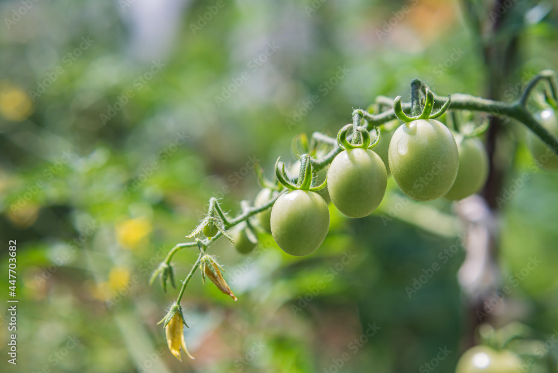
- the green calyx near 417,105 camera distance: 7.5 in
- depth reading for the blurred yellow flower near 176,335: 7.8 in
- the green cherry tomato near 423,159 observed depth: 7.2 in
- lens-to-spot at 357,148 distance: 7.5 in
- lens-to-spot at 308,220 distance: 7.5 in
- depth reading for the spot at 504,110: 7.9 in
